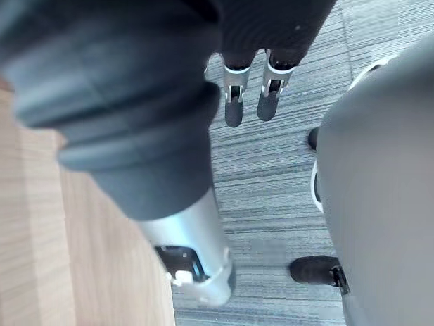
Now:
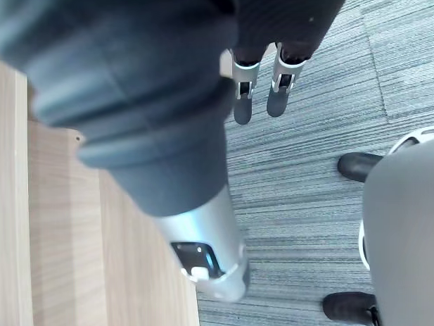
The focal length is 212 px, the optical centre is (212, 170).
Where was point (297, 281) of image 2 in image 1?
[267, 249]
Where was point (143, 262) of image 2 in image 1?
[113, 239]
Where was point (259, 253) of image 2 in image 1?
[231, 225]
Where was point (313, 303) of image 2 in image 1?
[281, 268]
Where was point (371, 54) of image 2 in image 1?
[343, 28]
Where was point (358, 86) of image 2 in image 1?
[330, 60]
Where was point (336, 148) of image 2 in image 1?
[307, 122]
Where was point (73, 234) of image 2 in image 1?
[32, 212]
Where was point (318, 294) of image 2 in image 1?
[286, 260]
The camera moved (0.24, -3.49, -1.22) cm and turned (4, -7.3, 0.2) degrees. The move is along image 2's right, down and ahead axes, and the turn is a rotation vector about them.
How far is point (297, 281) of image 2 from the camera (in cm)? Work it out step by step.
Match in image 1: (267, 249)
Lens distortion: small
Corrected for the turn = (267, 249) rotated by (-4, 7.3, -0.2) degrees = (299, 270)
Disparity in y = 270 - 281 = -11 px
Pixels from centre = 270 - 170 = 100 px
Depth = (focal length * move down - pixels from centre * move ahead) / disparity = (212 * (-3.49) - 100 * (-1.22)) / (-11) = (-739.88 - (-122)) / (-11) = -617.88 / (-11) = 56.2 cm
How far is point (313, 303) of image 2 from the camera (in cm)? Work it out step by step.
Match in image 1: (281, 268)
Lens distortion: small
Corrected for the turn = (281, 268) rotated by (-4, 7.3, -0.2) degrees = (316, 292)
Disparity in y = 292 - 303 = -11 px
Pixels from centre = 292 - 170 = 122 px
Depth = (focal length * move down - pixels from centre * move ahead) / disparity = (212 * (-3.49) - 122 * (-1.22)) / (-11) = (-739.88 - (-148.84)) / (-11) = -591.04 / (-11) = 53.7 cm
